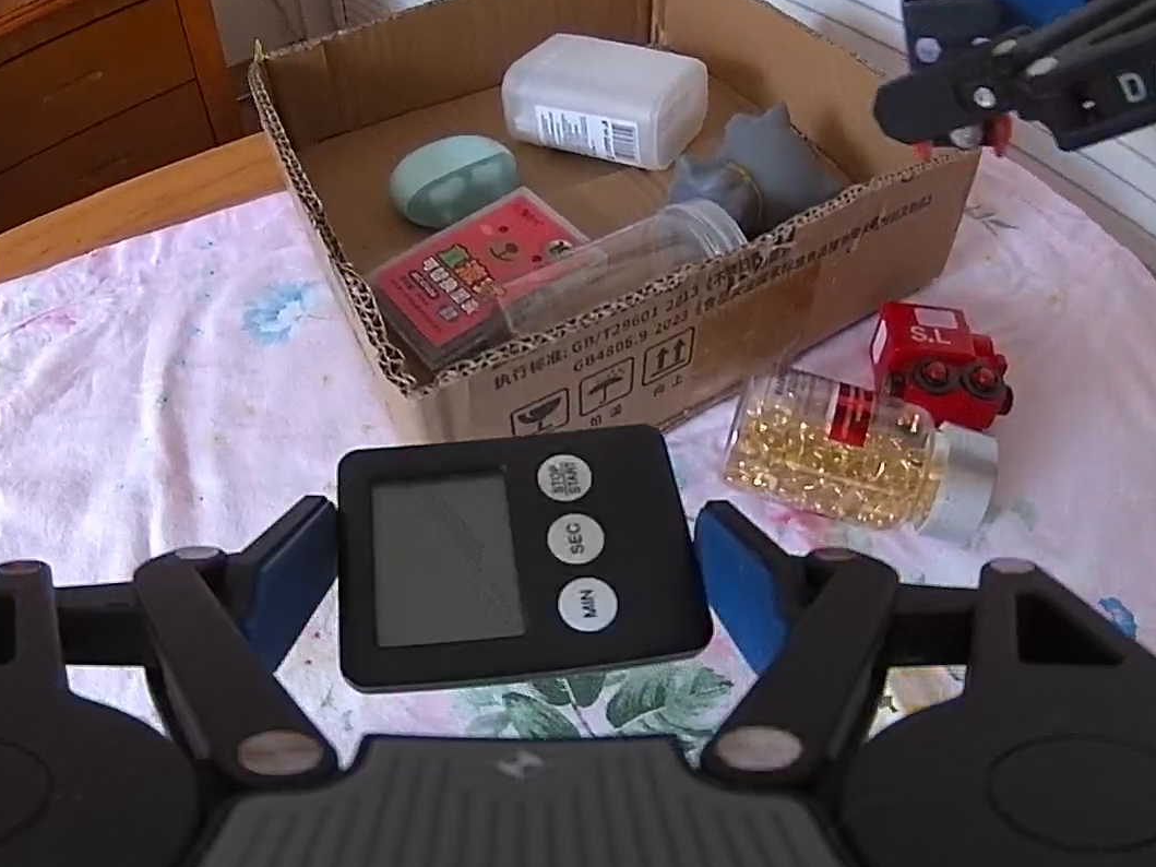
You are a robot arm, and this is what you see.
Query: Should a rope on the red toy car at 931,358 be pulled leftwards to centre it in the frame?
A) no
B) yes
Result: B)
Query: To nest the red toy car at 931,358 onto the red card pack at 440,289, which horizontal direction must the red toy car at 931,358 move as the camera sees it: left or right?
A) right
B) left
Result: B)
